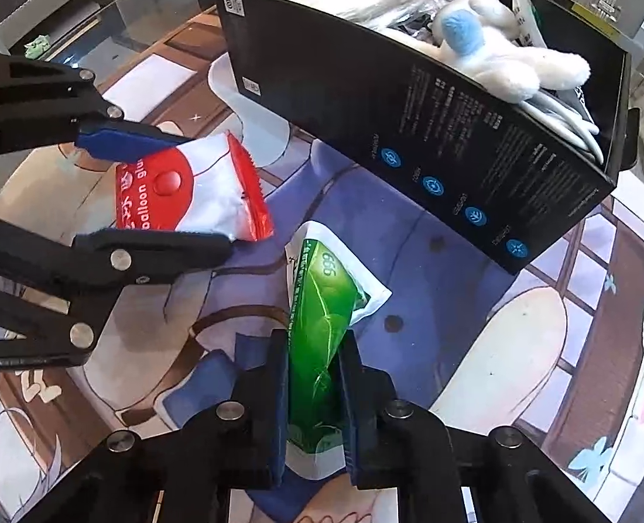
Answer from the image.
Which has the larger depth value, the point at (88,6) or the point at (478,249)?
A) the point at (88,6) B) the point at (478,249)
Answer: A
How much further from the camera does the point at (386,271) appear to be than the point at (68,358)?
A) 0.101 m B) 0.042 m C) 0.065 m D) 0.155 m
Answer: C
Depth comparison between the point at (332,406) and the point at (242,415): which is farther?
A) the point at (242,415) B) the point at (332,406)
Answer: B
